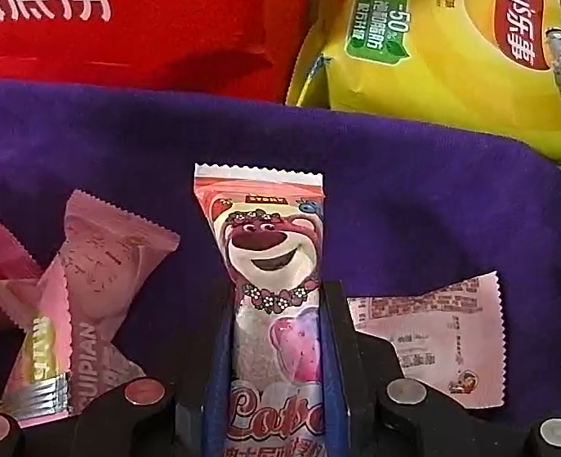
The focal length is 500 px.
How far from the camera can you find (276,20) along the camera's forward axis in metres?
0.192

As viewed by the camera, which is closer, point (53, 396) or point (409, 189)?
point (53, 396)

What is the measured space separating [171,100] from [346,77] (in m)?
0.078

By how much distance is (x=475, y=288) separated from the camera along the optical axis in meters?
0.180

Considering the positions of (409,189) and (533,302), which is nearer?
(533,302)

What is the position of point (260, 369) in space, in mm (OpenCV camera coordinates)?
(-4, 30, 105)

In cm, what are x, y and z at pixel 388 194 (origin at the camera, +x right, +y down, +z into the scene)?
(4.5, -1.4, 20.8)

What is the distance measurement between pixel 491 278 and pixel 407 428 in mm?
120

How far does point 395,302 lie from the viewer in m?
0.183

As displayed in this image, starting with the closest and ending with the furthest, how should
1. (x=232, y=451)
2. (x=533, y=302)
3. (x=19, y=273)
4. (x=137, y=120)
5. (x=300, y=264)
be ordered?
(x=232, y=451) → (x=300, y=264) → (x=533, y=302) → (x=19, y=273) → (x=137, y=120)

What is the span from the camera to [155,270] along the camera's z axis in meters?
0.212

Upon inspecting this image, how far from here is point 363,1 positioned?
0.216 meters

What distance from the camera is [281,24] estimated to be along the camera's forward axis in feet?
0.650

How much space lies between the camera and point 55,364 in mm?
110

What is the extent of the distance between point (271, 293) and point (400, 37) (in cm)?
14.7

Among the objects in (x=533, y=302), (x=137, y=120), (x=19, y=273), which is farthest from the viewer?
(x=137, y=120)

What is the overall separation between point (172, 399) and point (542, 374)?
12.7 cm

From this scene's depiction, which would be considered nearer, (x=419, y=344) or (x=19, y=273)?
(x=419, y=344)

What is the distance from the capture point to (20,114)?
23.9 cm

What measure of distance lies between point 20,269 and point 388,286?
15.5 cm

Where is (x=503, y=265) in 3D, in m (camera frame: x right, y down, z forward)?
(0.085, 0.016, 0.179)

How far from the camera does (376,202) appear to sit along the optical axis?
209 millimetres

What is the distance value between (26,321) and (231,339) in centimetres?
11.4
